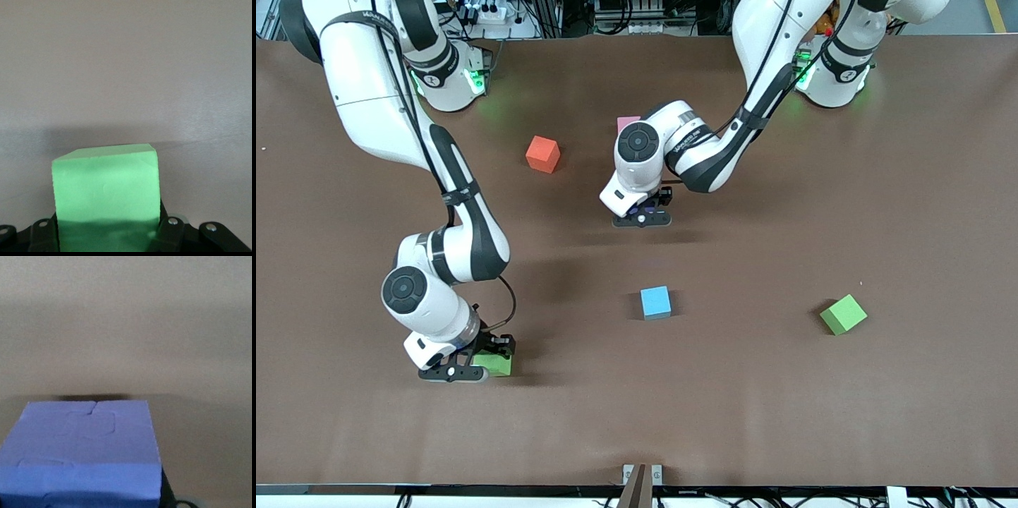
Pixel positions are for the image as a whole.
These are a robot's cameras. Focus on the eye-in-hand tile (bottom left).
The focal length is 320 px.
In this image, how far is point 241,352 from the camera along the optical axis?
7.18 inches

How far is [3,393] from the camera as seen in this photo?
0.182 m

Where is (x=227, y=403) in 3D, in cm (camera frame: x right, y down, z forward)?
(5.9, 1.2, 19.2)

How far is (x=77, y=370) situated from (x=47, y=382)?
0.019 m

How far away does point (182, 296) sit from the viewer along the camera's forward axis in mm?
170

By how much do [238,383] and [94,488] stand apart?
4.38 inches

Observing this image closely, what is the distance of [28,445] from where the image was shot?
4.89 inches

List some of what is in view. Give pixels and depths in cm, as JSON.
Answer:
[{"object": "purple block", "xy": [80, 480], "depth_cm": 11.4}]

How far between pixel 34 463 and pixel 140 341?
0.299 ft

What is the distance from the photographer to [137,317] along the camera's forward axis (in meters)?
0.172

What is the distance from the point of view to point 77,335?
174 millimetres

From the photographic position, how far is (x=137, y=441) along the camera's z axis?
128 millimetres

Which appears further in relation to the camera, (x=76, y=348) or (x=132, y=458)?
(x=76, y=348)

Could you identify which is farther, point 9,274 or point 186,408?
point 186,408

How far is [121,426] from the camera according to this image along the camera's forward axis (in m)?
0.139

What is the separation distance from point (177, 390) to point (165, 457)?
0.044 meters

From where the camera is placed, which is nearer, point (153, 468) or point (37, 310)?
point (153, 468)

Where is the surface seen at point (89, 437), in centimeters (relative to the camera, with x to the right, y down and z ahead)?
(-1.5, 2.2, 13.1)
